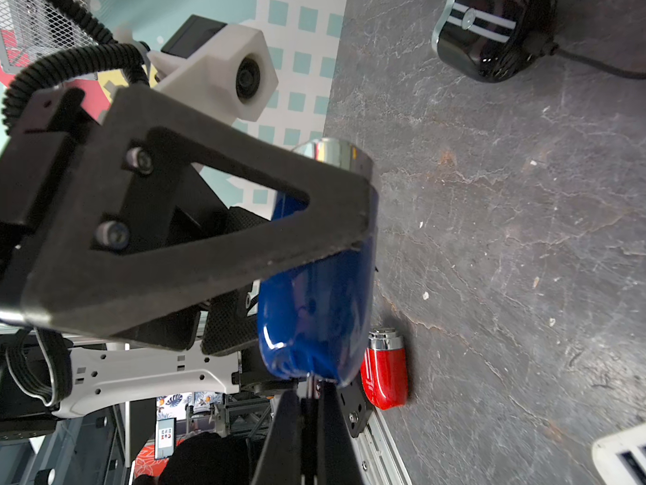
Roughly how far is pixel [561, 23] from pixel [549, 18] in the actual scene?
7 millimeters.

I want to know how far pixel [307, 30] is from the camera.
Options: 1059 millimeters | 368 millimeters | 745 millimeters | 524 millimeters
524 millimeters

How far away from the viewer does pixel [549, 18] sit?
Options: 104 millimeters | 181 millimeters | 316 millimeters
181 millimeters

What's the camera's distance to pixel [561, 23]?
Options: 182 millimeters | 366 millimeters
182 millimeters

Who's closer to the camera, pixel [487, 407] or pixel [288, 62]?
Options: pixel [288, 62] | pixel [487, 407]
pixel [487, 407]

Am I right that pixel [641, 416] is closer to the camera than pixel [145, 9], or not?
Options: Yes | No
Yes

